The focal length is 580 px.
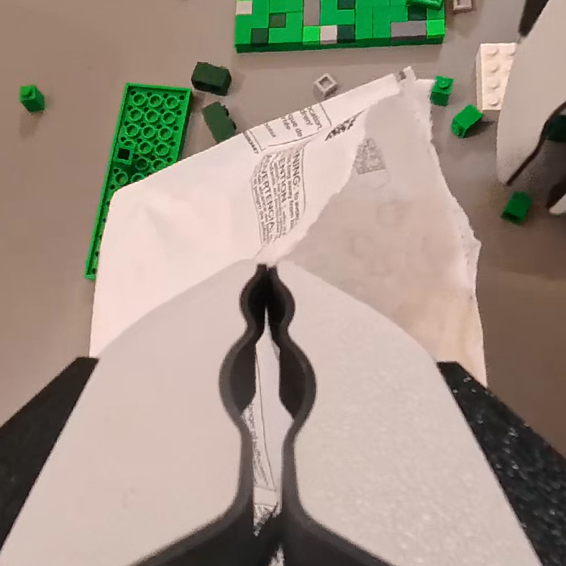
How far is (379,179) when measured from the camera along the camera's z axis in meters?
0.15

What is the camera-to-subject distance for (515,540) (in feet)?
0.22

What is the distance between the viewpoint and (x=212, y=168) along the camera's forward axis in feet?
0.72

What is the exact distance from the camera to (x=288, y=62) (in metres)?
0.28

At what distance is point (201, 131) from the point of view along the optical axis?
0.28 metres

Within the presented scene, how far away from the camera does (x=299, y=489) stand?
0.07m

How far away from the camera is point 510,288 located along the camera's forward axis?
24.3cm
